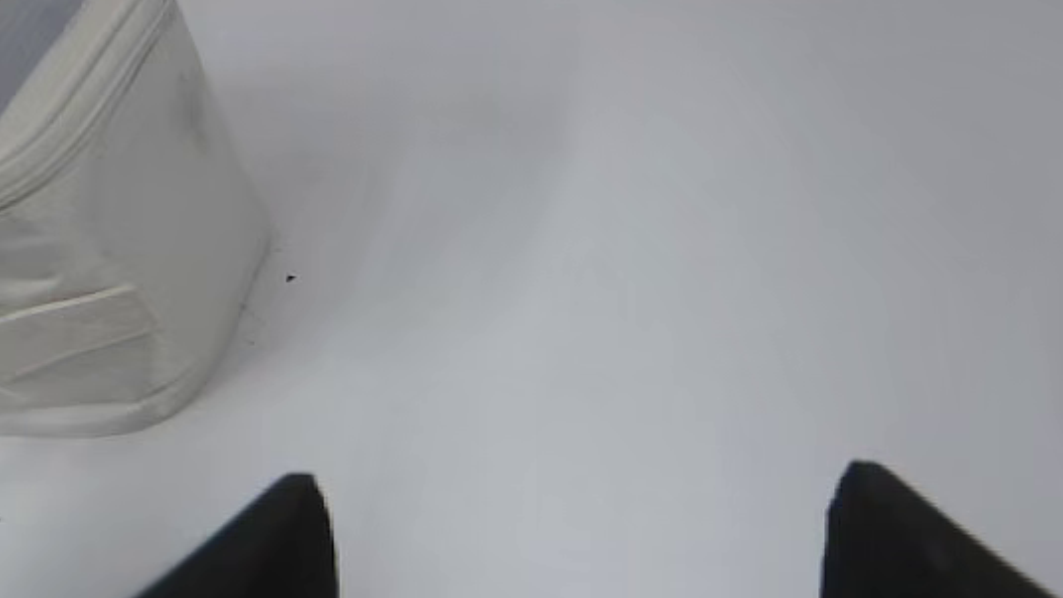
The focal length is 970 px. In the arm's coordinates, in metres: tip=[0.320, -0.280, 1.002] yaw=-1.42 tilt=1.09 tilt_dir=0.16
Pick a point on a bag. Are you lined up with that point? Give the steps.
Bag: pixel (84, 225)
Where the gripper would land if it went straight down: below the picture
Gap right in the picture ≈ -0.163 m
Gap up in the picture ≈ 0.180 m
Picture right, in the arm's axes = (cos(yaw), sin(yaw)) = (cos(-1.42), sin(-1.42)) = (0.150, -0.989)
Picture up, in the arm's axes = (-sin(yaw), cos(yaw)) = (0.989, 0.150)
Move = gap right * picture right + gap up * picture up = -0.163 * (0.150, -0.989) + 0.180 * (0.989, 0.150) = (0.154, 0.188) m
Goal = tip + move = (0.320, -0.280) + (0.154, 0.188) = (0.474, -0.092) m
Distance to move = sqrt(0.154^2 + 0.188^2) = 0.243 m
Lined up (within 0.02 m)? 0.243 >= 0.02, so no
